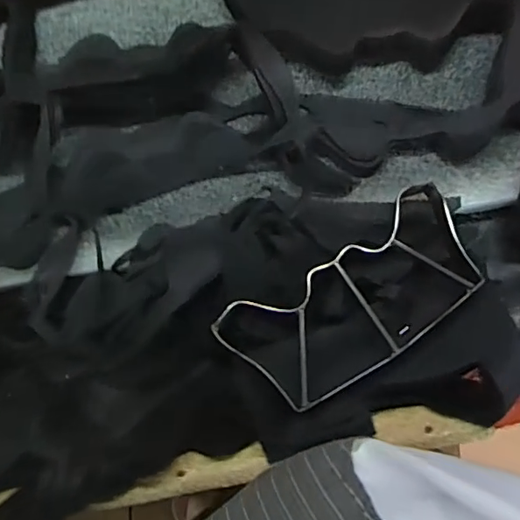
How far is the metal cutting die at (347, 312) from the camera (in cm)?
51.3
